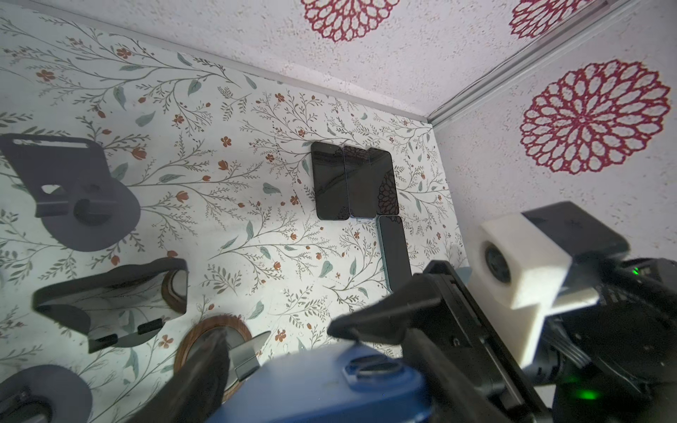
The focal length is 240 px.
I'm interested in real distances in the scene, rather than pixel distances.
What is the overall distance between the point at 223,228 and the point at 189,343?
13.9cm

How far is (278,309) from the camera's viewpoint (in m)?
0.350

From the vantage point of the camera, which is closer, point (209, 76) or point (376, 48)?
point (209, 76)

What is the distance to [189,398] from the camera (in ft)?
0.222

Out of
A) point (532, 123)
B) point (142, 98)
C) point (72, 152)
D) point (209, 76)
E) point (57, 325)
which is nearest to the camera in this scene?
point (72, 152)

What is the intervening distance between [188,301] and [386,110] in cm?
58.9

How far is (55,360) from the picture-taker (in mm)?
234

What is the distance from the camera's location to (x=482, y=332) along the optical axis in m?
0.139

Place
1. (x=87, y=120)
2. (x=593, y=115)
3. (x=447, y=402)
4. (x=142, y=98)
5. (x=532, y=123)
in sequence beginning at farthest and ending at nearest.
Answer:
(x=532, y=123) > (x=593, y=115) > (x=142, y=98) > (x=87, y=120) > (x=447, y=402)

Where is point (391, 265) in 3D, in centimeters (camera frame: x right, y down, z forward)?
(14.0, 10.5, 47.5)

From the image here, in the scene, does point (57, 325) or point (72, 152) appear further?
point (57, 325)

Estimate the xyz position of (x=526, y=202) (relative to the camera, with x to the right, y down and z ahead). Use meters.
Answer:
(0.501, -0.016, 0.576)

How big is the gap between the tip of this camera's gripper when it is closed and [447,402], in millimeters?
46

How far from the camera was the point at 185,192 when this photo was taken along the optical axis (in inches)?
12.95

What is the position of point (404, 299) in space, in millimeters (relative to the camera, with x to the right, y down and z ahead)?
(53, 54, 151)

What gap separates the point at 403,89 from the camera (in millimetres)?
619

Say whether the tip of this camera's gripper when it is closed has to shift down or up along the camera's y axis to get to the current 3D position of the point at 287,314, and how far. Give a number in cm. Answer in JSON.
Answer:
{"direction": "down", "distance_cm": 9.6}

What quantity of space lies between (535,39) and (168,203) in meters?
0.805

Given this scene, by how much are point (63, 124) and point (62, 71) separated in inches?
2.74

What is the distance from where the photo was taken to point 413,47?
19.91 inches

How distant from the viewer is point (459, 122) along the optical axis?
695 mm

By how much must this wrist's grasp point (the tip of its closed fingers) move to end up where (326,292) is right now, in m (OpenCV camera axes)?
(0.007, 0.079, 0.299)

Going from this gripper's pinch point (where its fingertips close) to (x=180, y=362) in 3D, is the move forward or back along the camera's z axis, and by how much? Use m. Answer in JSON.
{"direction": "forward", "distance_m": 0.179}

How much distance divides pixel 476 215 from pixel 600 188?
0.784ft

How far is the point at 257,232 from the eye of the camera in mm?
363

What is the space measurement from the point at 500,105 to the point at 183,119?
0.723 m

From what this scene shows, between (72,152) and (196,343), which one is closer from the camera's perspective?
(72,152)
